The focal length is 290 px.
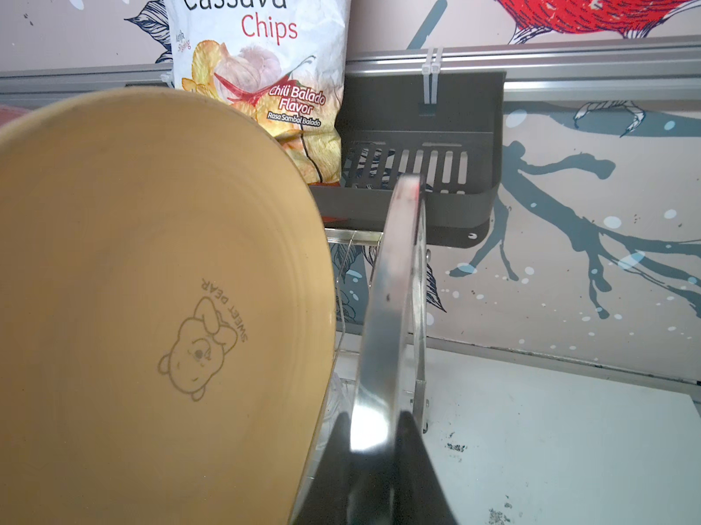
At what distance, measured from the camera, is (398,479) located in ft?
0.218

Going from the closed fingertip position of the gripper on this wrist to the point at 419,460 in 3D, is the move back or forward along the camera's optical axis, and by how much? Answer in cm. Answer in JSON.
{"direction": "back", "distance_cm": 2.5}

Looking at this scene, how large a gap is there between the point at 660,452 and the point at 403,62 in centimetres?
55.8

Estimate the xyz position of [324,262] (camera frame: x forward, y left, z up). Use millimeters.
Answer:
(178, 15, 0)

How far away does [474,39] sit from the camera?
268 mm

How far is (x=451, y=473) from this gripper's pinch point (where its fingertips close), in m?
0.394

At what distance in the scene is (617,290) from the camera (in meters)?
0.379

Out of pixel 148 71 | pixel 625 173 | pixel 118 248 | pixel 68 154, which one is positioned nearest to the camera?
pixel 68 154

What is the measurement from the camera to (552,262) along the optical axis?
0.390 meters

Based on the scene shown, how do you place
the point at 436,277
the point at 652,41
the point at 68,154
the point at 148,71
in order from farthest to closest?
1. the point at 436,277
2. the point at 148,71
3. the point at 652,41
4. the point at 68,154

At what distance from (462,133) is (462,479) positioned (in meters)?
0.407

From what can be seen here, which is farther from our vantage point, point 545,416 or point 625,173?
point 545,416

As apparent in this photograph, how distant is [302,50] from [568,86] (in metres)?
0.216

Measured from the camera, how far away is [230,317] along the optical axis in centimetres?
15.7

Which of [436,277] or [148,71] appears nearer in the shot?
[148,71]

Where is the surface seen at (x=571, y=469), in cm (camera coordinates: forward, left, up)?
(37.1, -29.4, -25.8)

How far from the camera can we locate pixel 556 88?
227 millimetres

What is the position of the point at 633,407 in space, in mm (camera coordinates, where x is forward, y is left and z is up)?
(403, -418, -201)

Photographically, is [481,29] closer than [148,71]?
Yes

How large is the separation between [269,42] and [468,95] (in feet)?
0.549

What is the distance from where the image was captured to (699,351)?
0.392 m

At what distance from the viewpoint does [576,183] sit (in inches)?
12.39

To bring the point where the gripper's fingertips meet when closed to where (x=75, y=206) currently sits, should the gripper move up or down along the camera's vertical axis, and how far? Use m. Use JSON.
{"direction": "up", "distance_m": 0.065}

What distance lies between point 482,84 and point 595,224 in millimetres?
232

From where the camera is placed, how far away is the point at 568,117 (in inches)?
11.01

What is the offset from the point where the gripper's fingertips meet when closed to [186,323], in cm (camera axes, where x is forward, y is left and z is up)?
(4.4, 7.9, 2.4)

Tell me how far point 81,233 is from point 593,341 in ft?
1.997
